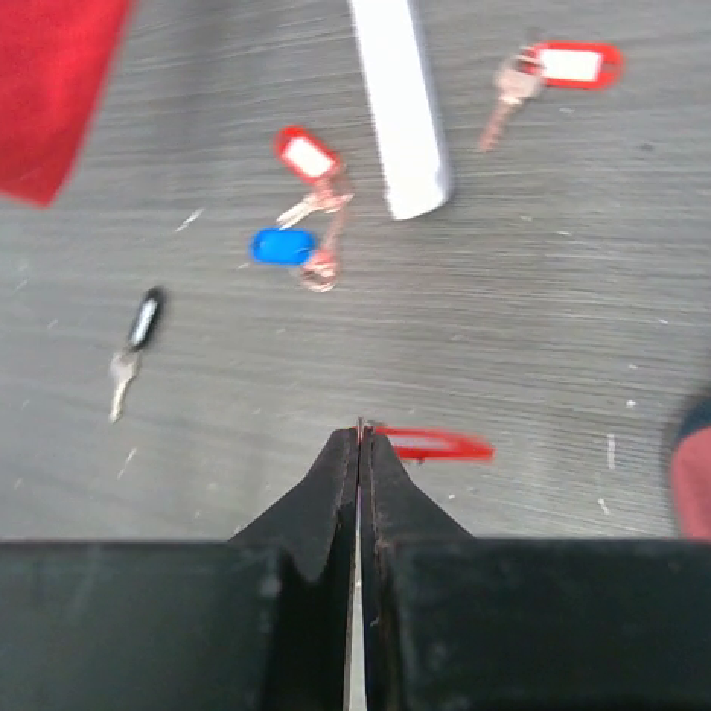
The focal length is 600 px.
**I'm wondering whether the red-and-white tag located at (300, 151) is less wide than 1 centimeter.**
no

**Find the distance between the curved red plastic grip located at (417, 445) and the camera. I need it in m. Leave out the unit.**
0.331

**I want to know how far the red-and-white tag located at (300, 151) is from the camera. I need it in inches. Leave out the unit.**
14.5

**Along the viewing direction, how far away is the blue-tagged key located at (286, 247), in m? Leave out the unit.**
0.371

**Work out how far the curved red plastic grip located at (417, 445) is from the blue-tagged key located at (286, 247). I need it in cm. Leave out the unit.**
14.7

